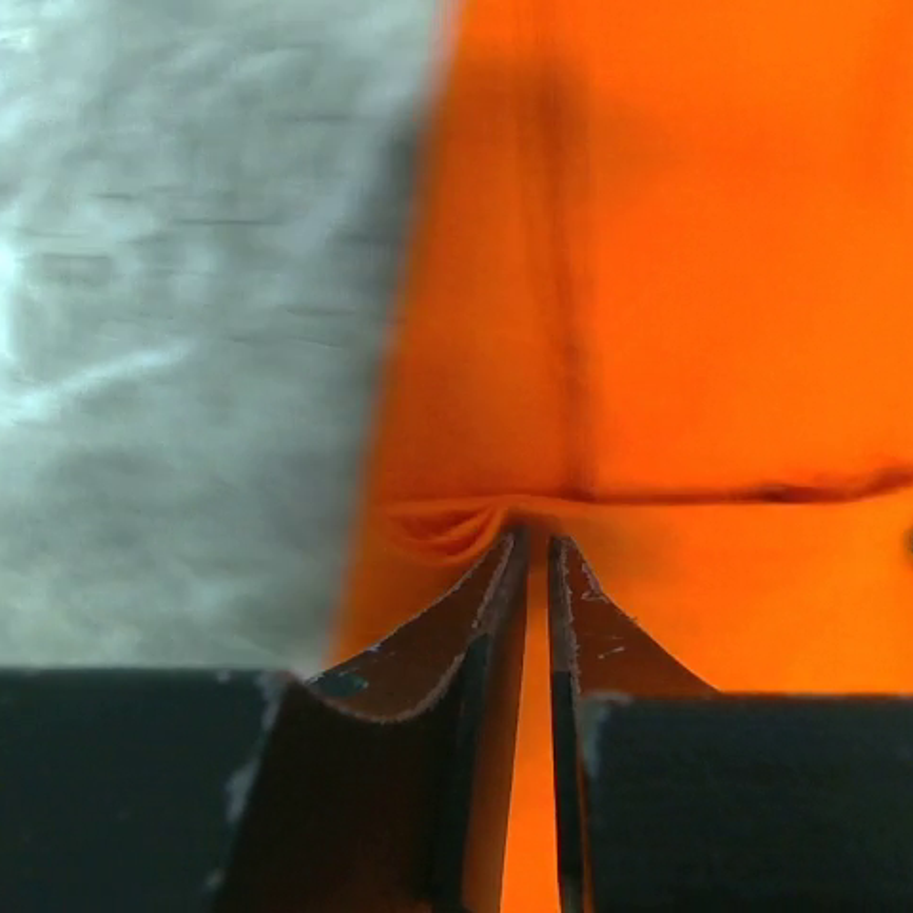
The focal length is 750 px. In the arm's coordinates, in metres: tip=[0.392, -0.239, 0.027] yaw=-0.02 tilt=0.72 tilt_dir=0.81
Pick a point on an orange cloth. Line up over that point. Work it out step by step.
Orange cloth: at (748, 248)
Spot straight below the gripper: (515, 531)
Error right in the picture: about 0.058 m
Error up in the picture: about 0.055 m
Picture right, in the arm's axes = (cos(yaw), sin(yaw)) = (cos(-0.02), sin(-0.02)) = (1.000, -0.020)
Picture up, in the arm's axes = (-sin(yaw), cos(yaw)) = (0.020, 1.000)
Move = error right * picture right + error up * picture up = 0.058 * (1.000, -0.020) + 0.055 * (0.020, 1.000) = (0.059, 0.054) m
New position = tip + move = (0.392, -0.239) + (0.059, 0.054) = (0.451, -0.185) m
Length of the move = sqrt(0.059^2 + 0.054^2) = 0.080 m
Lined up already (within 0.02 m)? 0.080 >= 0.02, so no
